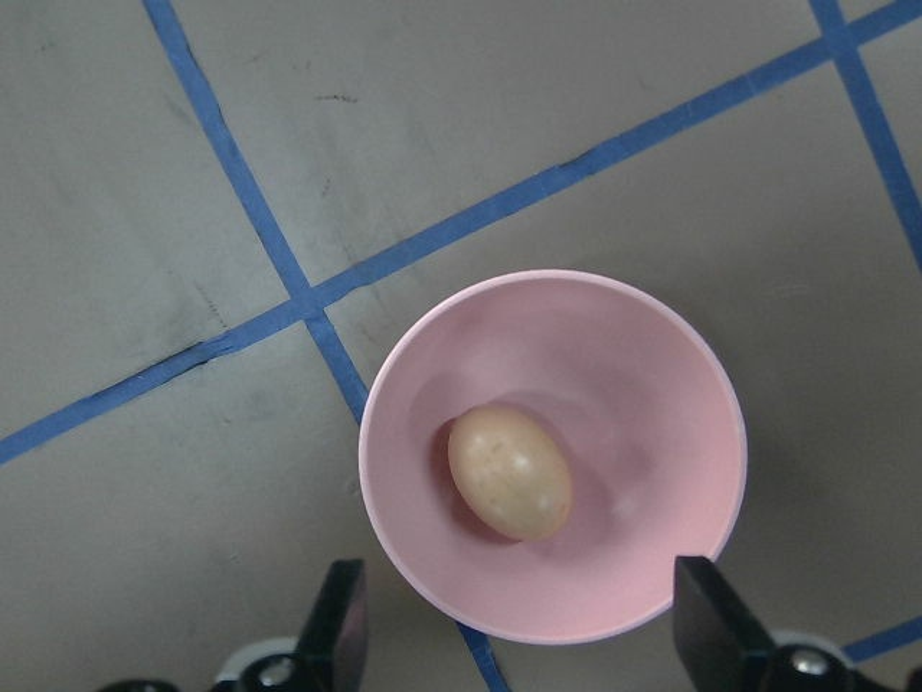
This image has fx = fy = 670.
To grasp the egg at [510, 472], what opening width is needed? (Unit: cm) ~4 cm.
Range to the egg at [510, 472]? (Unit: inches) ~10 in.
